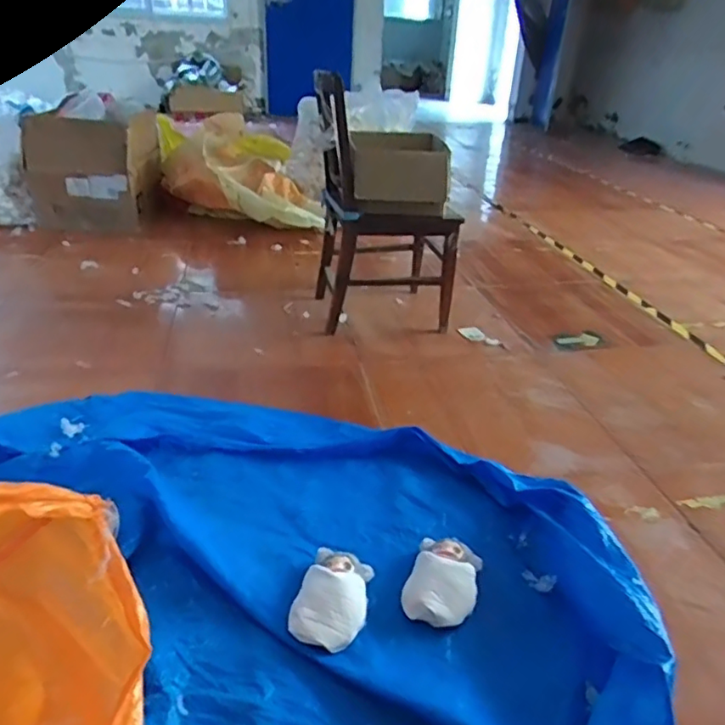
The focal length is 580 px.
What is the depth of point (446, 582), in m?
1.039
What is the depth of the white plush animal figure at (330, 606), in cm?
102.5
